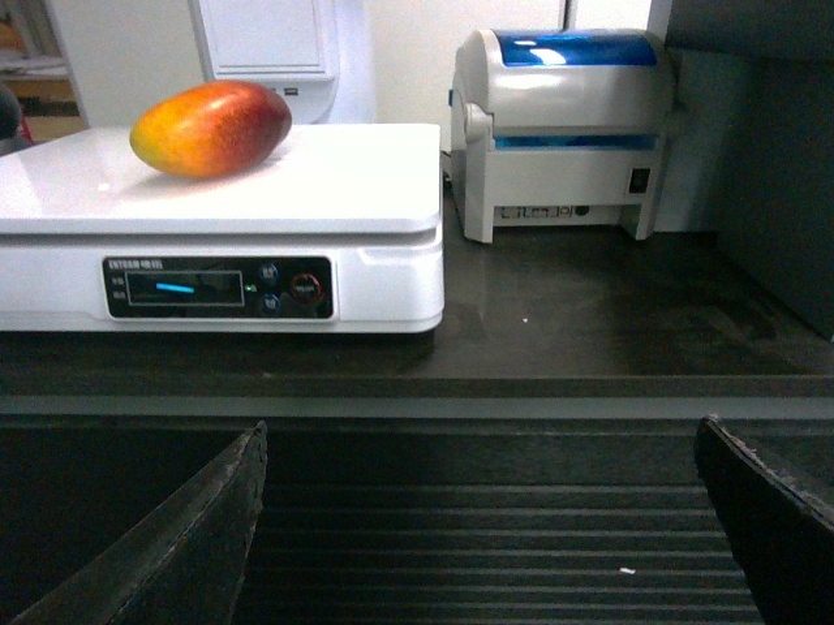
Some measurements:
Of the mango and the scale, the one the claw is nearest to is the scale.
